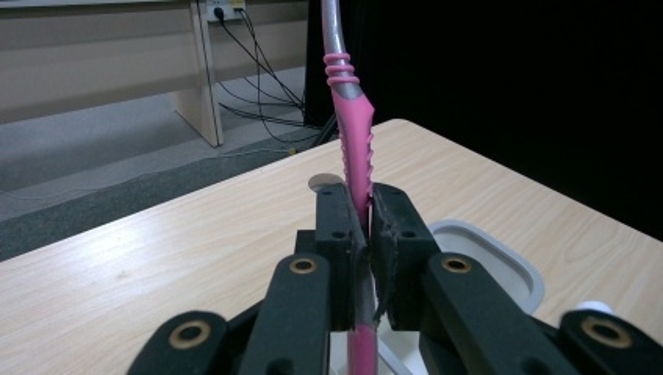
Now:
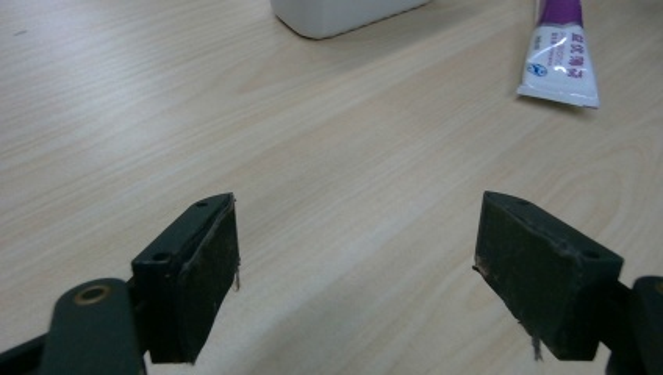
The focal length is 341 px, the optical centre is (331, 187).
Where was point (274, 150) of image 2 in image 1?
out of view
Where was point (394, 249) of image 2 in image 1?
out of view
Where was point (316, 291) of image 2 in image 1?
out of view
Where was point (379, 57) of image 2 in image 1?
out of view
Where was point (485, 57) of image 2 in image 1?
out of view
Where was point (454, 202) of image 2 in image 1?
out of view
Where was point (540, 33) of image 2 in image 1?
out of view
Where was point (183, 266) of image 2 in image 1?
on the gripper
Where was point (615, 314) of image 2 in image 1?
on the gripper
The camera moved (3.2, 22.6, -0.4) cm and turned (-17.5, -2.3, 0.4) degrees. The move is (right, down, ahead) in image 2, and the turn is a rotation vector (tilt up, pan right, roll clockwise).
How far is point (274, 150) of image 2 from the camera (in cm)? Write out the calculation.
Match in image 1: out of view, so can't triangulate
Estimated depth: about 18.8 cm
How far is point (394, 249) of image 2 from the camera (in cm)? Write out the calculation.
Match in image 1: out of view, so can't triangulate
Estimated depth: about 15.7 cm
